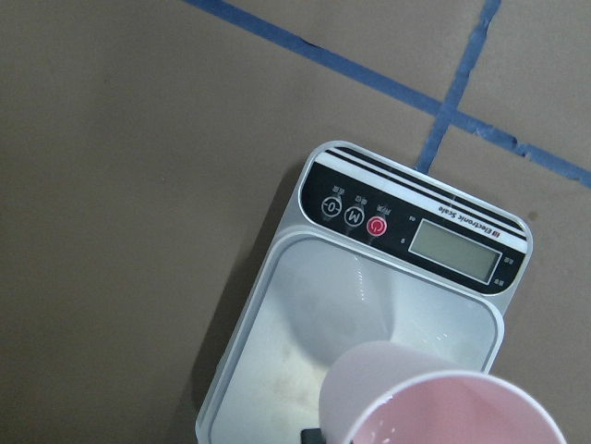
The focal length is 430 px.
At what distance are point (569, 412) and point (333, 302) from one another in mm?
195

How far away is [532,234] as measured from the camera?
0.924ft

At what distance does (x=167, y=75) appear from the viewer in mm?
259

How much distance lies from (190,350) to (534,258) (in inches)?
9.14

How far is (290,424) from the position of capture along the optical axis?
0.247 metres

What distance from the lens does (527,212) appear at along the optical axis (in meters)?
0.280

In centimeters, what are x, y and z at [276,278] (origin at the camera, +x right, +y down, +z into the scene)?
(-1.1, 3.0, 23.9)

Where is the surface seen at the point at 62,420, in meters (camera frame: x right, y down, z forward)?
(-0.150, 0.125, 0.274)

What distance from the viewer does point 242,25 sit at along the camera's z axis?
0.853ft

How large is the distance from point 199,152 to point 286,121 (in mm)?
57

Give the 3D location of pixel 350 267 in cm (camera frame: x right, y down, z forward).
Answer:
(3.1, 2.4, 24.1)

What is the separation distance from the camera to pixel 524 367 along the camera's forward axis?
11.41 inches

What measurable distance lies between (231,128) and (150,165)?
0.179ft

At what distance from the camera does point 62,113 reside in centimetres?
25.8

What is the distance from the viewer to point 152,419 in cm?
27.7

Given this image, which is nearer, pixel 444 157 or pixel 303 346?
pixel 303 346

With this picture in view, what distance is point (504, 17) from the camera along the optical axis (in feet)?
0.878

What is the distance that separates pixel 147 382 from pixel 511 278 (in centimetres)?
23.7

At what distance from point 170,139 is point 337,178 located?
105 mm

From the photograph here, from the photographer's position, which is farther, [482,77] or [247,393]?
[482,77]
